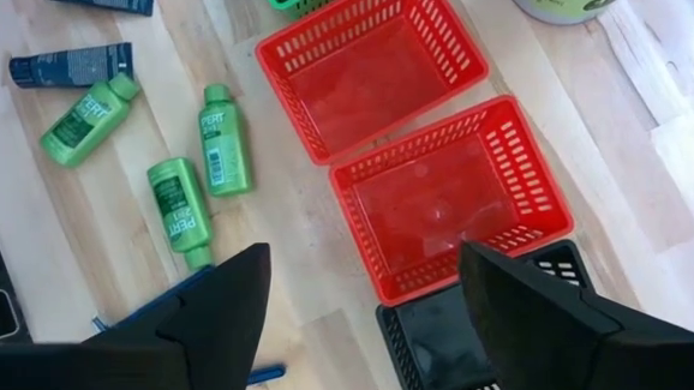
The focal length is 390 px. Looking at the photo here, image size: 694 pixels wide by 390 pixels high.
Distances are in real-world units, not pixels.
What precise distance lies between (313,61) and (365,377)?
0.934 ft

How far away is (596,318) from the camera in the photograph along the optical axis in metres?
0.065

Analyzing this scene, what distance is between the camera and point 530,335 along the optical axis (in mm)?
76

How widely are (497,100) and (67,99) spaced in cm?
39.1

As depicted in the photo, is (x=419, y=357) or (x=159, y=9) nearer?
(x=419, y=357)

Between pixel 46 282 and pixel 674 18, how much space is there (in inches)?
24.43

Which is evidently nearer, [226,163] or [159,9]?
[226,163]

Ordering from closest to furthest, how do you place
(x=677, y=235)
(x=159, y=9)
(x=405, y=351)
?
(x=405, y=351)
(x=677, y=235)
(x=159, y=9)

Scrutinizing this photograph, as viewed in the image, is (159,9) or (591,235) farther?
(159,9)

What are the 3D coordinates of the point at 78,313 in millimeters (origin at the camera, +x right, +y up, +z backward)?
(-247, -109, -350)

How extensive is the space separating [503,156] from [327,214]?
15.8 centimetres

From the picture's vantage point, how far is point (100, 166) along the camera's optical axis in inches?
14.27

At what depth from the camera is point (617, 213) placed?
342mm

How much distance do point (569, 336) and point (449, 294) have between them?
28.3 cm

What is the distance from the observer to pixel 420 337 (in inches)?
13.17

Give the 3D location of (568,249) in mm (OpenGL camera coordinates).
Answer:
(162, -40, -289)

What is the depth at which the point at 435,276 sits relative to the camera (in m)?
0.302

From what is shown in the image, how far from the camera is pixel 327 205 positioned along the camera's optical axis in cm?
35.2

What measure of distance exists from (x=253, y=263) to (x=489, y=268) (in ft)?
0.178

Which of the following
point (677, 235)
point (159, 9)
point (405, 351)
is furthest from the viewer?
point (159, 9)

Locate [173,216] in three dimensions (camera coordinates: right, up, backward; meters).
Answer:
(-0.148, -0.018, -0.330)

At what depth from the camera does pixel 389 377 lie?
33.6 cm

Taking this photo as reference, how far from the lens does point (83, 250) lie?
0.355 meters
